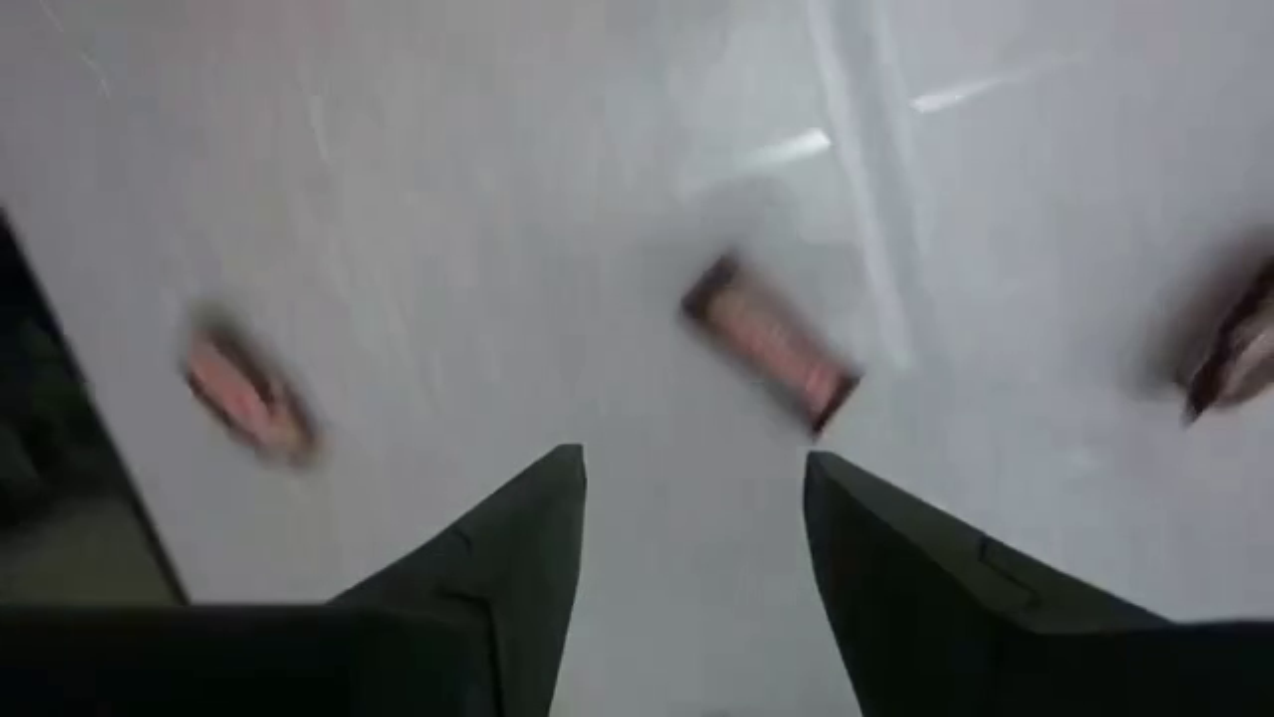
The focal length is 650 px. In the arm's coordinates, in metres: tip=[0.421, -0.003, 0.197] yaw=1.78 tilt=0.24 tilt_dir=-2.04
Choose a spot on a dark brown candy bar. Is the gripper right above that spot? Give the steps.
Dark brown candy bar: at (749, 321)
Where the gripper would land: (742, 321)
Offset right in the picture ≈ 0.002 m
Offset up in the picture ≈ 0.001 m
Picture right, in the arm's axes = (cos(yaw), sin(yaw)) = (cos(1.78), sin(1.78)) = (-0.208, 0.978)
Picture up, in the arm's axes = (-sin(yaw), cos(yaw)) = (-0.978, -0.208)
Move = offset right * picture right + offset up * picture up = 0.002 * (-0.208, 0.978) + 0.001 * (-0.978, -0.208) = (-0.001, 0.002) m
Goal = tip + move = (0.421, -0.003) + (-0.001, 0.002) = (0.420, -0.001) m
Length of the move = sqrt((-0.001)^2 + 0.002^2) = 0.002 m
Lined up (within 0.02 m)? 0.002 < 0.02, so yes
